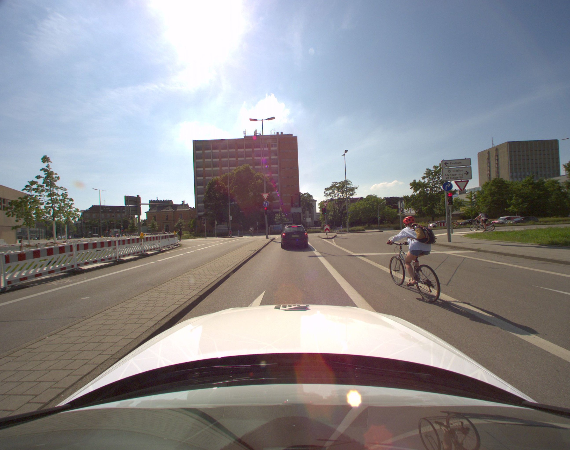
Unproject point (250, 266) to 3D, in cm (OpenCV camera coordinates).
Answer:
(-137, 150, 754)

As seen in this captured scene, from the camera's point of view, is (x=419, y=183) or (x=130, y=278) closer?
(x=130, y=278)

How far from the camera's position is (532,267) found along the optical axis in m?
6.63

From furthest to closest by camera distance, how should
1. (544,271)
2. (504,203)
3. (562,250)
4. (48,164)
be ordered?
(504,203)
(48,164)
(562,250)
(544,271)

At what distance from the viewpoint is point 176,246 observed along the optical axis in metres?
18.6

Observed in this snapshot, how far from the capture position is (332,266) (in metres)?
7.39

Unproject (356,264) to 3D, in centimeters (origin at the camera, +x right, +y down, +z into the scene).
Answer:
(251, 147, 788)

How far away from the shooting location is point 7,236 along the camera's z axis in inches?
989

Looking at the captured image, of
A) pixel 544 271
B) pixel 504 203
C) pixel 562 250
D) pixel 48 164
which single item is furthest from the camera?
pixel 504 203

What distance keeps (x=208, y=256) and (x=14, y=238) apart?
112 ft

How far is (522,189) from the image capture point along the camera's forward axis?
189ft

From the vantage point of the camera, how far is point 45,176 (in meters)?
11.9

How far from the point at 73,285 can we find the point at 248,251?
6448mm

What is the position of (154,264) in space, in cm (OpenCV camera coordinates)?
(-595, 176, 941)

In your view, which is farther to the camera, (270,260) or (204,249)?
(204,249)

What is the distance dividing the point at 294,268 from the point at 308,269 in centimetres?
62

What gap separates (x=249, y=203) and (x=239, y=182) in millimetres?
6974

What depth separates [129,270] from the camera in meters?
8.20

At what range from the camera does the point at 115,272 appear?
7840 mm

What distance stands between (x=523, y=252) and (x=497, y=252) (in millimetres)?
783

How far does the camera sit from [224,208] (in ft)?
187

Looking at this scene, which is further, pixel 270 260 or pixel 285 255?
pixel 285 255

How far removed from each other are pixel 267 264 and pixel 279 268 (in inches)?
31.8
